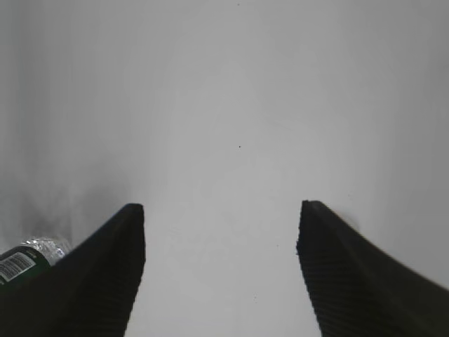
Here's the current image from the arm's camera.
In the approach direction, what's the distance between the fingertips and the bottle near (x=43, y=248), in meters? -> 0.174
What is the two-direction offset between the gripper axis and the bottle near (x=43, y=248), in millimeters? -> left 171 / down 149
